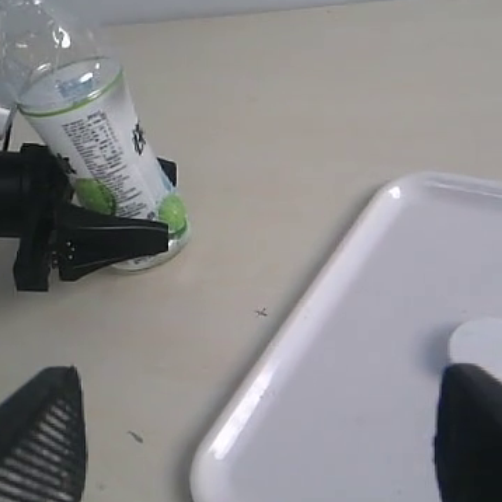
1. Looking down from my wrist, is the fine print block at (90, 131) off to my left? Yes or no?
yes
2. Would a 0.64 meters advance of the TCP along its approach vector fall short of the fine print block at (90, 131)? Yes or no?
no
